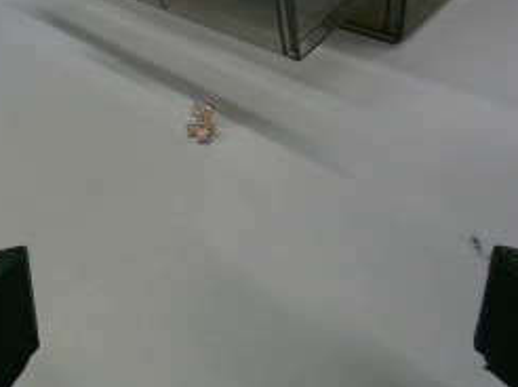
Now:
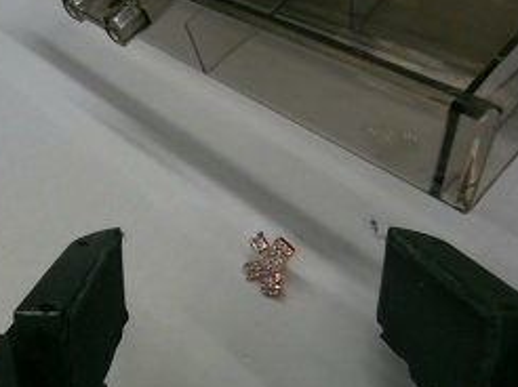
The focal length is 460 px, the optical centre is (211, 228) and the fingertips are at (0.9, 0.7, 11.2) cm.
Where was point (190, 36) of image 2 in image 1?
out of view
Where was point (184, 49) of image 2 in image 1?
out of view
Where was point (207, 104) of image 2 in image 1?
[170, 48]
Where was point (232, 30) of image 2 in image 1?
out of view
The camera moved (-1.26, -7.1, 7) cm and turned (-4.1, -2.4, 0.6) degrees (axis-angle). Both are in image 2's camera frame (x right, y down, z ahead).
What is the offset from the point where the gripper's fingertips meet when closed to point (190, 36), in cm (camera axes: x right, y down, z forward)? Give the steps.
Same point in image 1: out of view, so can't triangulate
Depth by eye ~ 12.1 cm
Right of the camera = (x - centre x) * depth / focal length = (190 - 211) * 12.1 / 460 = -0.6 cm
Down from the camera = (y - centre y) * depth / focal length = (36 - 228) * 12.1 / 460 = -5.1 cm
From the fingertips = (right, down, depth) - fingertips = (-0.6, -5.1, 12.1) - (0.9, 0.7, 11.2) = (-1.5, -5.8, 0.9) cm
Between the fingers? no
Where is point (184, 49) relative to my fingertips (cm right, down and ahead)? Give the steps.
Same point in image 1: out of view, so can't triangulate
Depth by eye ~ 13.1 cm
Right of the camera = (x - centre x) * depth / focal length = (184 - 211) * 13.1 / 460 = -0.8 cm
Down from the camera = (y - centre y) * depth / focal length = (49 - 228) * 13.1 / 460 = -5.1 cm
From the fingertips = (right, down, depth) - fingertips = (-0.8, -5.1, 13.1) - (0.9, 0.7, 11.2) = (-1.7, -5.8, 1.9) cm
Between the fingers? no
